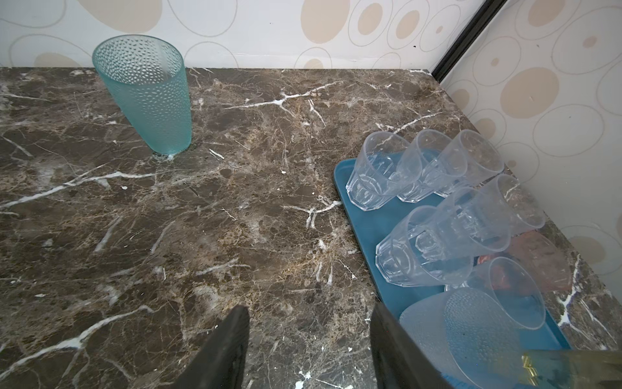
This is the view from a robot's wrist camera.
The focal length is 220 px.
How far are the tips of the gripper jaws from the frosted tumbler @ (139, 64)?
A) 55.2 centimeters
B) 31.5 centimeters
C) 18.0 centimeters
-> B
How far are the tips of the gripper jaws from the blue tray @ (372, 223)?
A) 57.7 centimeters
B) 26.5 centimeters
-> B
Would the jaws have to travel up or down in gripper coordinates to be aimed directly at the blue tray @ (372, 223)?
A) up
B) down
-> B
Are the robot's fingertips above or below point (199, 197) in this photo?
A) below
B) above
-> A
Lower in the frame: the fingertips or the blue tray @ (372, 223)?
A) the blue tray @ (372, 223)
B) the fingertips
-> B
